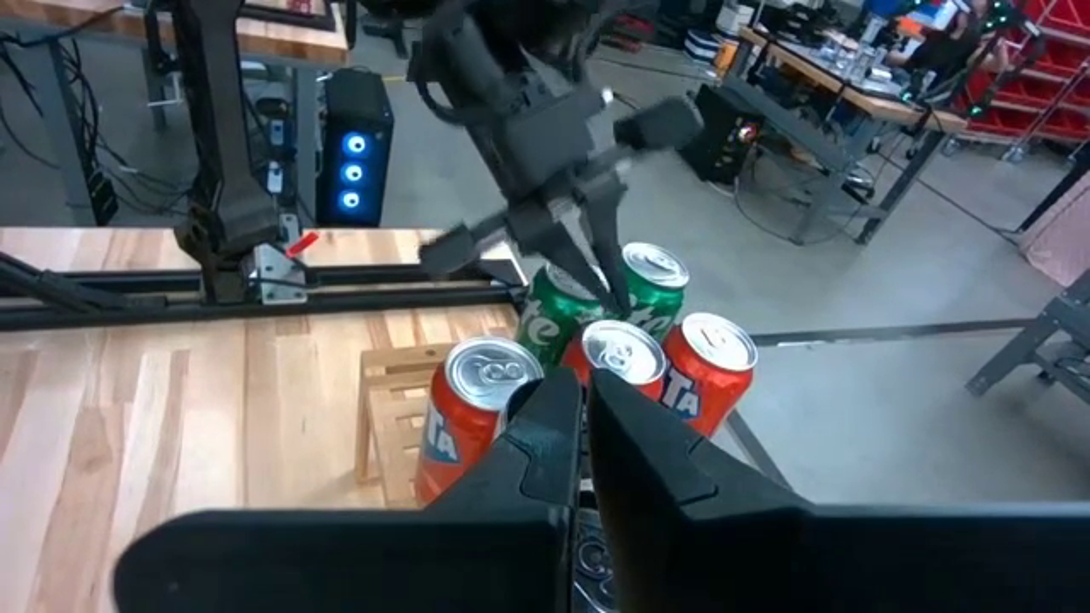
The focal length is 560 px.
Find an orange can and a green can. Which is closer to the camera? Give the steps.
Orange can: at (709, 346), depth ≈ 36.8 cm
Green can: at (656, 273), depth ≈ 41.6 cm
Depths: 36.8 < 41.6
Closer: orange can
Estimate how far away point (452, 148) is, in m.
3.021
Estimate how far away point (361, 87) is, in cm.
208.9
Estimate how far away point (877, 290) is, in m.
2.923
